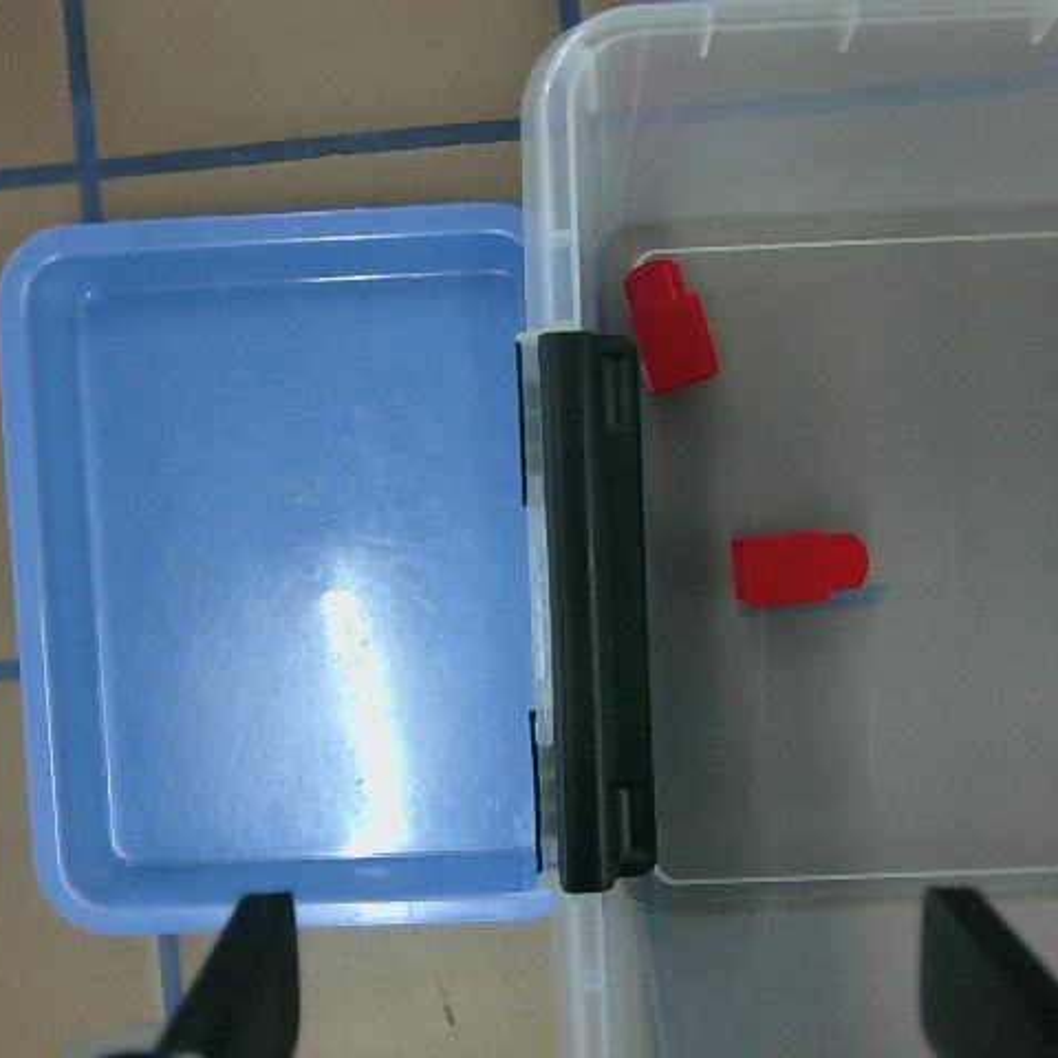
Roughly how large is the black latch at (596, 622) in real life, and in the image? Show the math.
Real size ~ 17.6 cm
Endpoints: (586, 334), (607, 889)
Size in the image = sqrt((607 - 586)**2 + (889 - 334)**2) = 555 px
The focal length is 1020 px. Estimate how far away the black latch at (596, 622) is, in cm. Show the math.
Depth = focal length * real size / size in the image = 1020 * 17.6 / 555 = 32.3 cm
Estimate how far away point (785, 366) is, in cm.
48.7
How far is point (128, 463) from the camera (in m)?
0.498
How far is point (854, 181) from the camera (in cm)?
47.5
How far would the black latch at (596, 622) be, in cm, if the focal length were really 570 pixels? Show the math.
Depth = focal length * real size / size in the image = 570 * 17.6 / 555 = 18.1 cm
